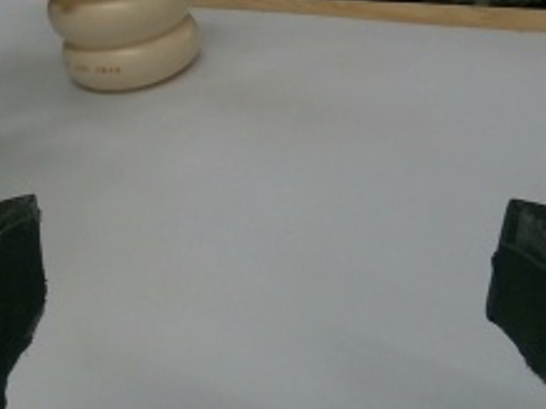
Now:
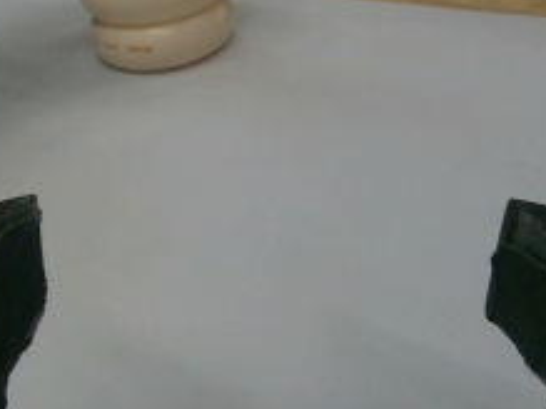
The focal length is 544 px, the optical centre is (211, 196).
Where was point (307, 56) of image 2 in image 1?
[270, 72]
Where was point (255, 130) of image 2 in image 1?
[219, 144]
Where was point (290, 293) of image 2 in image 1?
[246, 295]
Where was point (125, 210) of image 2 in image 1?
[94, 224]
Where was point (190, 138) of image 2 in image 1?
[157, 153]
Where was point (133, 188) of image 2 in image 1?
[102, 202]
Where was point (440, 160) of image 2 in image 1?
[390, 167]
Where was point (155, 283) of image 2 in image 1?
[121, 291]
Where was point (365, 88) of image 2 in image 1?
[323, 101]
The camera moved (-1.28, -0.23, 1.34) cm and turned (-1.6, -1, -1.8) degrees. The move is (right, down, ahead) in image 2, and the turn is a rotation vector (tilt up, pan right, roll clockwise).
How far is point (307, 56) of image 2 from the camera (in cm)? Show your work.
Same point in image 1: (270, 72)
Lens distortion: small
With the camera's turn undone = (270, 72) rotated by (1.6, 1, 1.8) degrees = (284, 58)
Shift in x = 284 - 307 = -23 px
Pixels from centre = 284 - 211 = 73 px
Depth = (focal length * move right - pixels from centre * move ahead) / shift = (544 * (-1.28) - 73 * 1.34) / (-23) = (-696.32 - 97.82) / (-23) = -794.14 / (-23) = 34.5 cm
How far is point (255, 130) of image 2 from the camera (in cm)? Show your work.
Same point in image 1: (219, 144)
Lens distortion: small
With the camera's turn undone = (219, 144) rotated by (1.6, 1, 1.8) degrees = (230, 129)
Shift in x = 230 - 255 = -25 px
Pixels from centre = 230 - 211 = 19 px
Depth = (focal length * move right - pixels from centre * move ahead) / shift = (544 * (-1.28) - 19 * 1.34) / (-25) = (-696.32 - 25.46) / (-25) = -721.78 / (-25) = 28.9 cm
